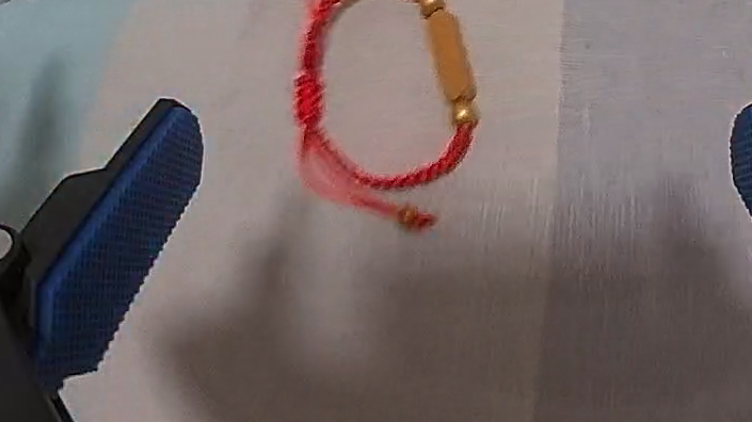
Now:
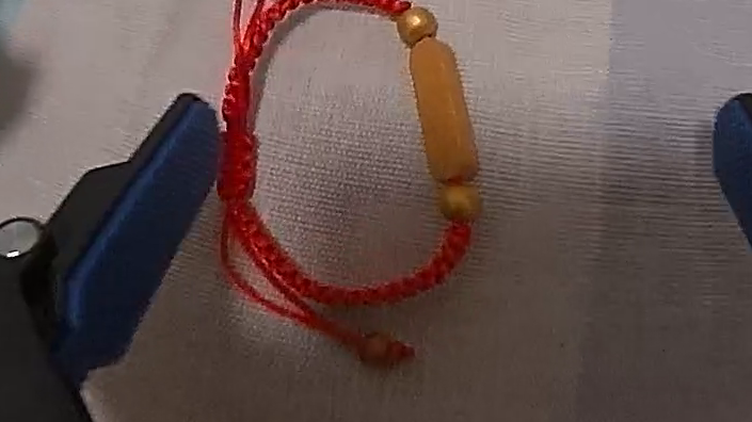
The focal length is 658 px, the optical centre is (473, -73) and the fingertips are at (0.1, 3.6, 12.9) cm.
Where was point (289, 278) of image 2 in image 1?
[348, 172]
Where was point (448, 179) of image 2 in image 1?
[455, 99]
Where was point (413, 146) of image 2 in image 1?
[431, 80]
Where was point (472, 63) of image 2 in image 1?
[469, 24]
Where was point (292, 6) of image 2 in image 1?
out of view
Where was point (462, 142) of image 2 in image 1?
[464, 75]
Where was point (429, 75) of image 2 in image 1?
[440, 33]
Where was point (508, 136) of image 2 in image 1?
[496, 72]
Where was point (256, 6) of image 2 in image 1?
out of view
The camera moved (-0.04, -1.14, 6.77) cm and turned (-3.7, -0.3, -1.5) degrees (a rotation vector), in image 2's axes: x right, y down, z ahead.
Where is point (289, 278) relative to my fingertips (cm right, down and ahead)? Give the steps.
In image 1: (348, 172)
Lens distortion: too large to triangulate
Estimated depth ≈ 11.1 cm
Right of the camera ≈ -3.6 cm
Down from the camera ≈ 6.8 cm
From the fingertips = (right, down, depth) - fingertips = (-3.6, 6.8, 11.1) - (0.1, 3.6, 12.9) = (-3.7, 3.2, -1.8) cm
If I closed now, would that point be between the fingertips? no
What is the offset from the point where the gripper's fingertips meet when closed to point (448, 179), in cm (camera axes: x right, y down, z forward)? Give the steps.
In image 1: (455, 99)
Lens distortion: small
Without the rotation = (455, 99) rotated by (3.7, 0.3, 1.5) degrees = (455, 54)
Disparity in y = 54 - 179 = -125 px
Pixels from centre = 54 - (-73) = 127 px
Depth = (focal length × move down - pixels from centre × move ahead) / disparity = (658 × (-1.14) - 127 × 6.77) / (-125) = (-750.12 - 859.79) / (-125) = -1609.91 / (-125) = 12.9 cm
Right of the camera ≈ -0.5 cm
Down from the camera ≈ 5.2 cm
From the fingertips = (right, down, depth) - fingertips = (-0.5, 5.2, 12.9) - (0.1, 3.6, 12.9) = (-0.6, 1.6, 0.0) cm
If I closed now, would that point be between the fingertips? maybe
